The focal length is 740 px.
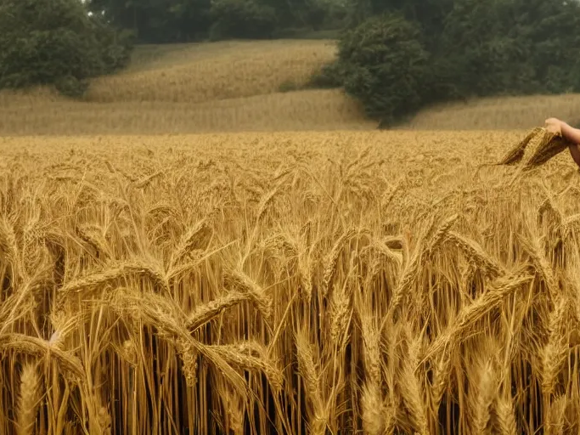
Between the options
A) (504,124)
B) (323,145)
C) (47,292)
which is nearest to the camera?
(47,292)

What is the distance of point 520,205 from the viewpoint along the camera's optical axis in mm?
3530

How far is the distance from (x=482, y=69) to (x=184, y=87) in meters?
15.8

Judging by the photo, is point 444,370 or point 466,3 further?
point 466,3

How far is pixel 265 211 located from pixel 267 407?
148 cm

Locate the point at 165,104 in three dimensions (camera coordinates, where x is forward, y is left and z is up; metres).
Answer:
(35.87, 5.93, 5.41)

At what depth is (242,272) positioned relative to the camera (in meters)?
1.86

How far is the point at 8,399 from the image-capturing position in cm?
214

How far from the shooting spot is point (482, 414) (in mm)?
1389

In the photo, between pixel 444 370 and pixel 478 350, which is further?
pixel 478 350

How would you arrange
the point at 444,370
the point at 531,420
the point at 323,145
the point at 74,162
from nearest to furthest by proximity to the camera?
the point at 444,370 < the point at 531,420 < the point at 74,162 < the point at 323,145

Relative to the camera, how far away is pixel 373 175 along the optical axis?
5696 mm

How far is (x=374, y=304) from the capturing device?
2570 mm

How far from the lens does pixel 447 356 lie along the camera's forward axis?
5.22 feet

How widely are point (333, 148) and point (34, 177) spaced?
19.2 ft

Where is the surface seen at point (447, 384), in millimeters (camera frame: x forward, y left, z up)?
(1725, -370, -393)

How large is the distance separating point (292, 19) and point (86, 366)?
221 ft

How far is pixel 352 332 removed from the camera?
2.28 m

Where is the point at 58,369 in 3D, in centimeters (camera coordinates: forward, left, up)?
(186, 57, -37)

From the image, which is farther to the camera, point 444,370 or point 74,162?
point 74,162

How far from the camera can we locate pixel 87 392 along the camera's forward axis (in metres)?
1.72

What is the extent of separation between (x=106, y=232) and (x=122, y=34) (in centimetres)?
5293

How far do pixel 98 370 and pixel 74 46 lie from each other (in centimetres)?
3987
